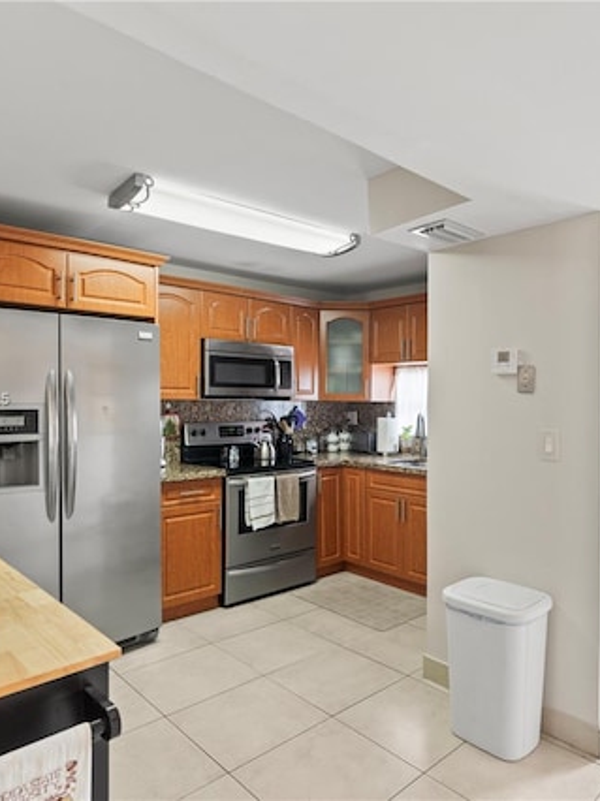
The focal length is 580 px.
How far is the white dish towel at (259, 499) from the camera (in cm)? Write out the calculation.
Edges: (259, 476), (260, 529)
Actual span ≈ 36.0 cm
Apparent span = √((260 - 259)² + (529 - 476)²) = 53 px
Distance from the camera = focal length × actual span / apparent span = 580 × 36.0 / 53 = 394.0 cm
